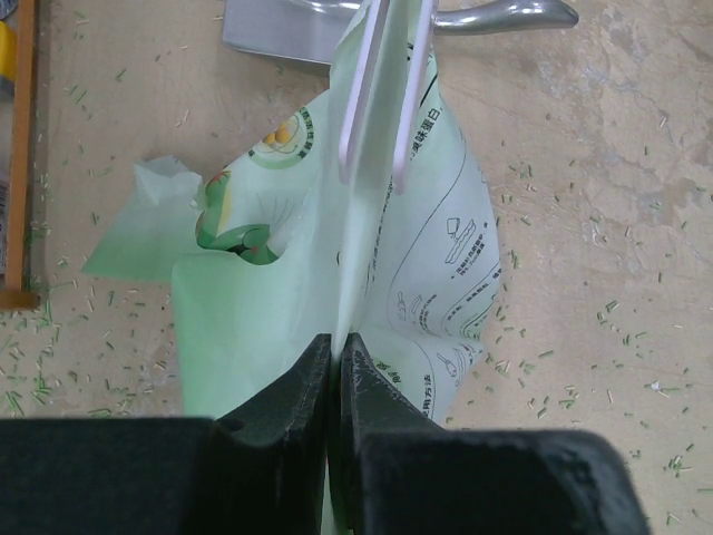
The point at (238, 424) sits 0.075 metres from the camera.
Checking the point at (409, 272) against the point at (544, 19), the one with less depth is the point at (409, 272).
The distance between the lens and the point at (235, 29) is 0.290 metres.
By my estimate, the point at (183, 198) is 0.231 metres from the camera.
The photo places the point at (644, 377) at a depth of 0.294 metres.
